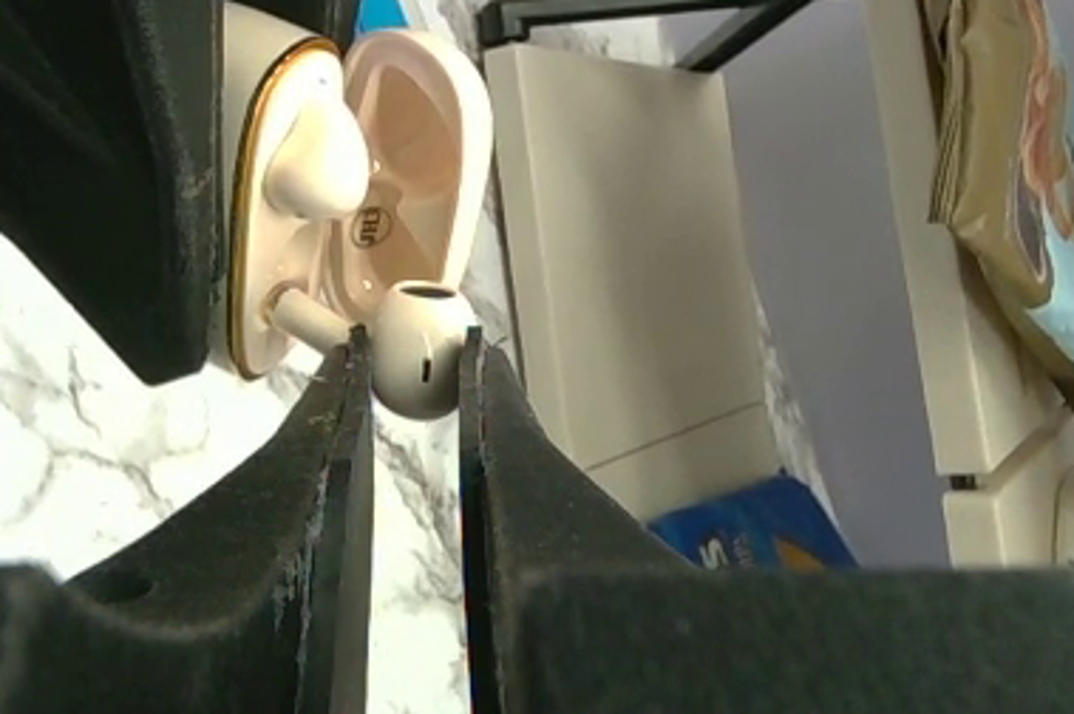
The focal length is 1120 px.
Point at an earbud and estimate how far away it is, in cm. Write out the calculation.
Pixel: (318, 177)
Opposite edges: (299, 217), (351, 113)
Size in pixels = √((351 − 299)² + (217 − 113)²) = 116 px
True size ≈ 1.5 cm
Depth = focal length × true size / size in pixels = 1120 × 1.5 / 116 = 14.5 cm
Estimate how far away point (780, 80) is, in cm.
76.2
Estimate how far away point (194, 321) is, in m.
0.14
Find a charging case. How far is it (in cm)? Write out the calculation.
Pixel: (417, 97)
Opposite edges: (225, 189), (483, 196)
Size in pixels = √((483 − 225)² + (196 − 189)²) = 258 px
True size ≈ 3.6 cm
Depth = focal length × true size / size in pixels = 1120 × 3.6 / 258 = 15.6 cm
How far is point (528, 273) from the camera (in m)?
0.59
